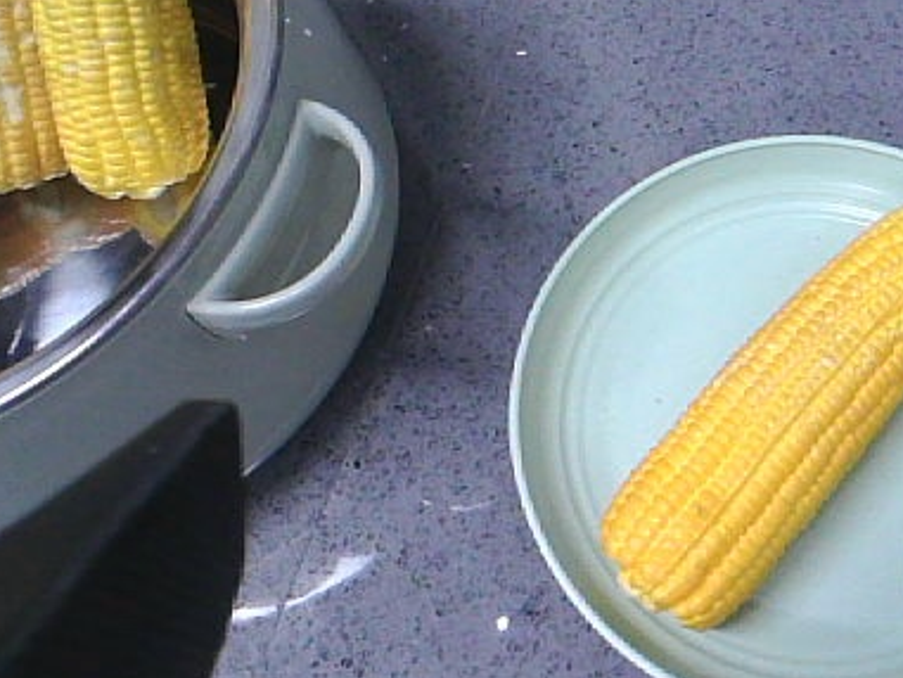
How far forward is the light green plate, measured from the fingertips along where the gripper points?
29cm ahead.
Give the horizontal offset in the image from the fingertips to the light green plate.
4cm right, approximately.
